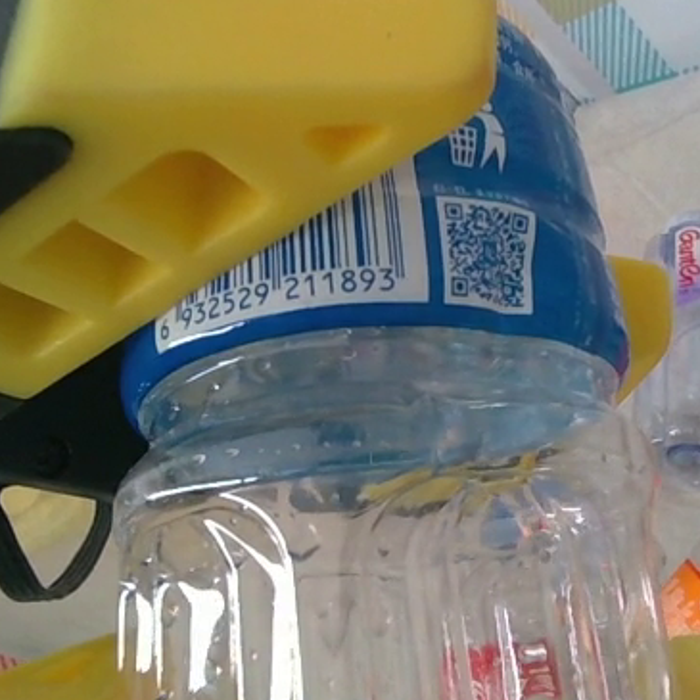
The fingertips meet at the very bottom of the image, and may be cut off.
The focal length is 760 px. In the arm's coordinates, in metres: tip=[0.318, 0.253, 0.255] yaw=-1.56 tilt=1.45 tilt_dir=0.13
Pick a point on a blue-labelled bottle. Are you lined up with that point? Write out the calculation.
Blue-labelled bottle: pixel (397, 560)
Where the gripper would land if lowered vertically: (419, 674)
Error right in the picture ~ 0.022 m, ignoring height (the point only appears left of the landing spot because of the viewpoint)
Error up in the picture ~ -0.011 m, ignoring height (the point only appears above the landing spot because of the viewpoint)
Picture right, in the arm's axes = (cos(yaw), sin(yaw)) = (cos(-1.56), sin(-1.56)) = (0.011, -1.000)
Picture up, in the arm's axes = (-sin(yaw), cos(yaw)) = (1.000, 0.011)
Move = error right * picture right + error up * picture up = 0.022 * (0.011, -1.000) + (-0.011) * (1.000, 0.011) = (-0.011, -0.022) m
Goal = tip + move = (0.318, 0.253) + (-0.011, -0.022) = (0.307, 0.231) m
Length of the move = sqrt((-0.011)**2 + (-0.022)**2) = 0.025 m
Lined up (within 0.02 m)? 0.025 >= 0.02, so no
